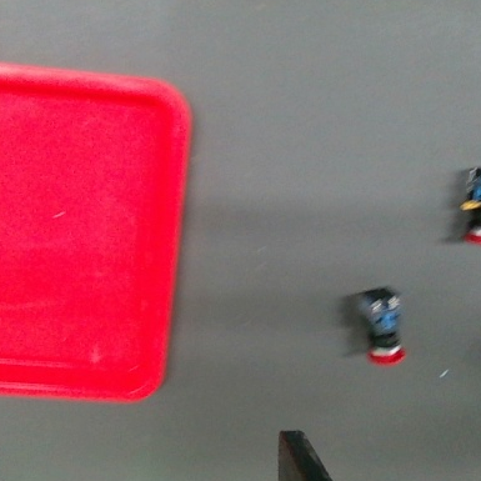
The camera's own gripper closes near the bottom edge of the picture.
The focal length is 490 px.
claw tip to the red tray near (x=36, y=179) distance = 36.5 centimeters
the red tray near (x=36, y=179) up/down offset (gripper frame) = up by 13.4 centimeters
